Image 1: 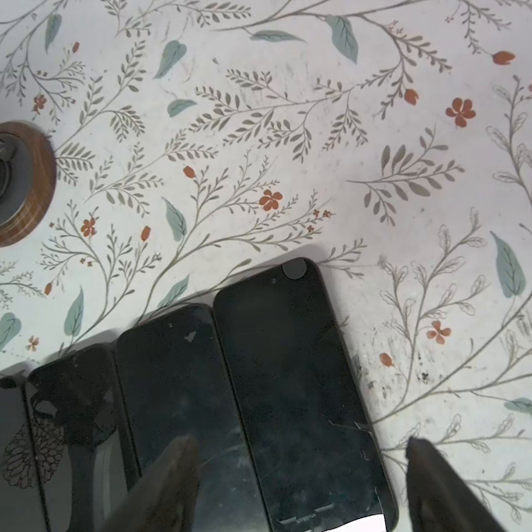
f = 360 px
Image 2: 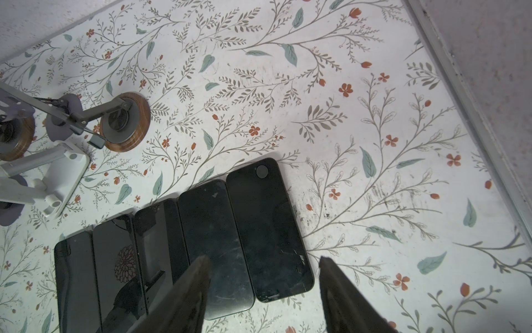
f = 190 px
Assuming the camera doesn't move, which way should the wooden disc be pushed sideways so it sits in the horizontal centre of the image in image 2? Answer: right
